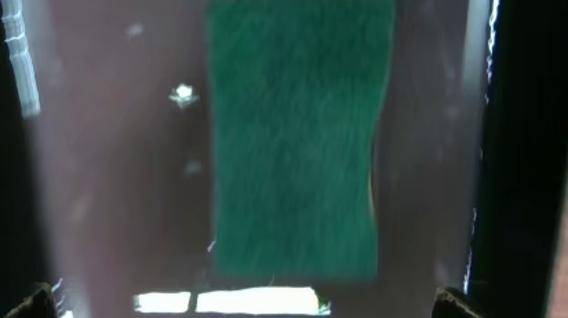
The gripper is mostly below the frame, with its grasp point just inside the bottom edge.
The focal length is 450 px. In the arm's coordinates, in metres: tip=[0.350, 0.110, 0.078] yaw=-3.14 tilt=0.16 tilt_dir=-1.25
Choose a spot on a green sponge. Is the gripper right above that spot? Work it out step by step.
Green sponge: at (298, 44)
Spot straight below the gripper: (250, 213)
Gap right in the picture ≈ 0.013 m
Gap up in the picture ≈ 0.052 m
Picture right, in the arm's axes = (cos(yaw), sin(yaw)) = (cos(-3.14), sin(-3.14)) = (-1.000, -0.002)
Picture up, in the arm's axes = (-sin(yaw), cos(yaw)) = (0.002, -1.000)
Move = gap right × picture right + gap up × picture up = 0.013 × (-1.000, -0.002) + 0.052 × (0.002, -1.000) = (-0.013, -0.052) m
New position = tip + move = (0.350, 0.110) + (-0.013, -0.052) = (0.337, 0.058) m
Length of the move = √((-0.013)² + (-0.052)²) = 0.054 m
Lined up (within 0.02 m)? 0.054 ≥ 0.02, so no
